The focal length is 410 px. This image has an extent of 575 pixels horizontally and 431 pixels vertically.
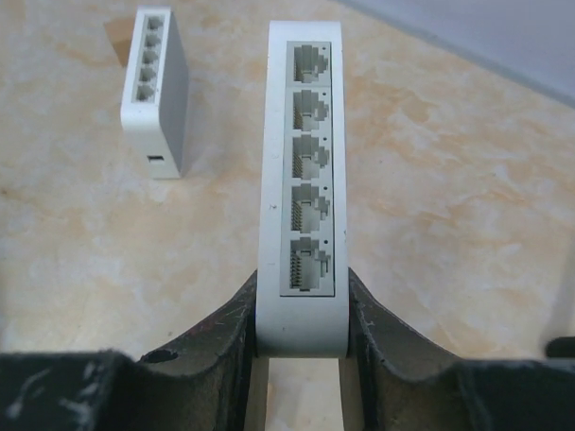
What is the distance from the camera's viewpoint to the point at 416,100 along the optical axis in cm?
34.7

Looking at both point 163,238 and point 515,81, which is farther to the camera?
point 515,81

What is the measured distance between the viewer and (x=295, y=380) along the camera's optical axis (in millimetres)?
249

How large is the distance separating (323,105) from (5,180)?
10.83 inches

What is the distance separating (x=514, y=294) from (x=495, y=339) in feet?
0.12

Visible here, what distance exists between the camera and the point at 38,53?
1.168 feet

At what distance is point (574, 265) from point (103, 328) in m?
0.33

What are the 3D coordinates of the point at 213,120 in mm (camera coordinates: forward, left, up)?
(332, 58, 76)

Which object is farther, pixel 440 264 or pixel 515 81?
pixel 515 81

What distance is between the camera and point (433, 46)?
0.38 meters

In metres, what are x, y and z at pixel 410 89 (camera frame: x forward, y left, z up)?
(0.352, -0.109, 0.111)

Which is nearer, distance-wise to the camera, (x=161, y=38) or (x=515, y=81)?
(x=161, y=38)

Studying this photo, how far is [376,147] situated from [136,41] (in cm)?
18.6

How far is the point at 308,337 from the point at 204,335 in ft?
0.10

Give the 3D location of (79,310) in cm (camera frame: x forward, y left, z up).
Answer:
(26.5, 13.0, -6.0)

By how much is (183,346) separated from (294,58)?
0.316 feet

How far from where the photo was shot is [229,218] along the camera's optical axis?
295mm

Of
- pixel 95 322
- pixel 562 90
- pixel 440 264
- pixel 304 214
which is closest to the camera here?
pixel 304 214

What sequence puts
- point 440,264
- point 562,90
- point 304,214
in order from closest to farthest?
point 304,214
point 440,264
point 562,90

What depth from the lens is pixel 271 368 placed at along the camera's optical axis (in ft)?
0.83

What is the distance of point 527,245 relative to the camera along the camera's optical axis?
11.45 inches

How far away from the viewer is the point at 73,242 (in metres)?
0.28

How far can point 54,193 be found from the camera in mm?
300
